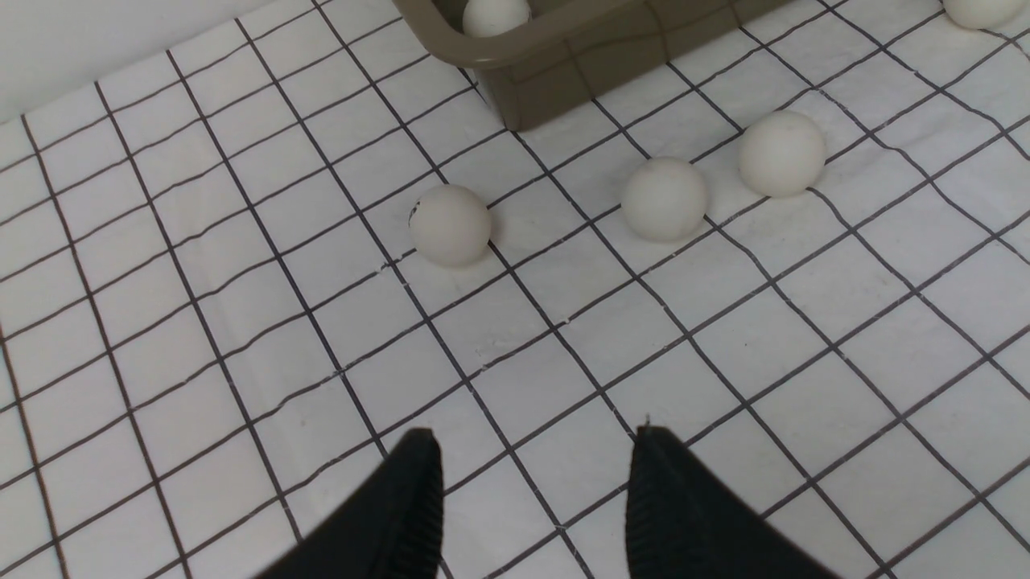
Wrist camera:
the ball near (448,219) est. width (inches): 1.5
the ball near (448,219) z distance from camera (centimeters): 33.8
